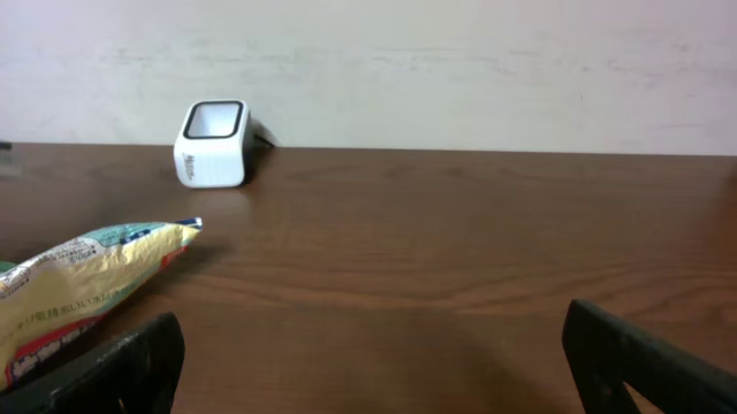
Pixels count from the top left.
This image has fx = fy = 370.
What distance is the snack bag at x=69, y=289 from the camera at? 25.2 centimeters.
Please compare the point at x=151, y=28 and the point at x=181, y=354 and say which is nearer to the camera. The point at x=181, y=354.
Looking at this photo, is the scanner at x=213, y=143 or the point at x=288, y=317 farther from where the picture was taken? The scanner at x=213, y=143.
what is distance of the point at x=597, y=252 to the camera 37.3 centimeters.
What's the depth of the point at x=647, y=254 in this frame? 36.9 centimeters.
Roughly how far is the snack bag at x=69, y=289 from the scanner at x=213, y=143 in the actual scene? 25.6 centimeters.
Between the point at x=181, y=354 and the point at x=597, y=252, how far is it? 39.6 centimeters.
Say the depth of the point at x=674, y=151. 57.6 centimeters.
